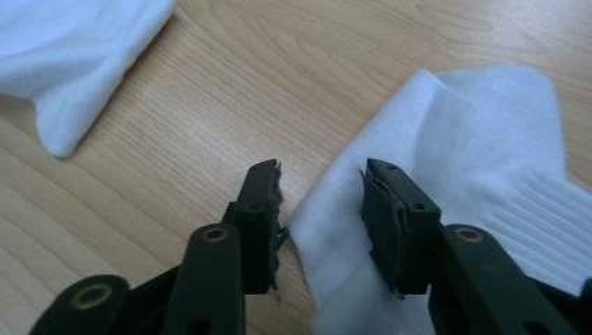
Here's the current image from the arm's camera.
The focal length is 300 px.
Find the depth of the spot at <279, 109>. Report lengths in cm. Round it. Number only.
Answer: 13
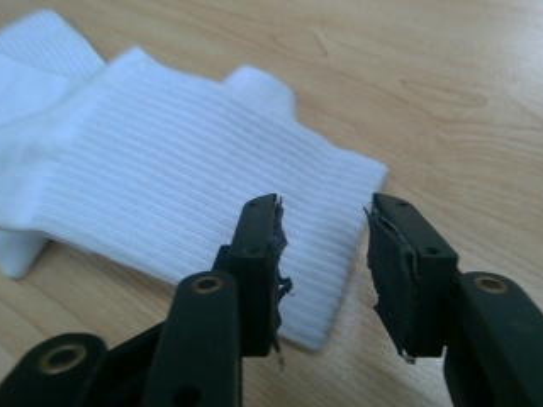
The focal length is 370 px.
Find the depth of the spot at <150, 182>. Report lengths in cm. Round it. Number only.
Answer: 13
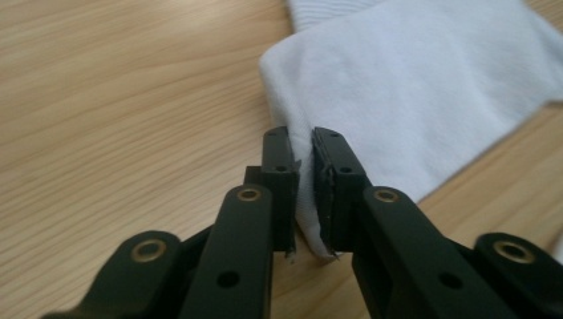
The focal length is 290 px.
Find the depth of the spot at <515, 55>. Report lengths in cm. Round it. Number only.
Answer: 13
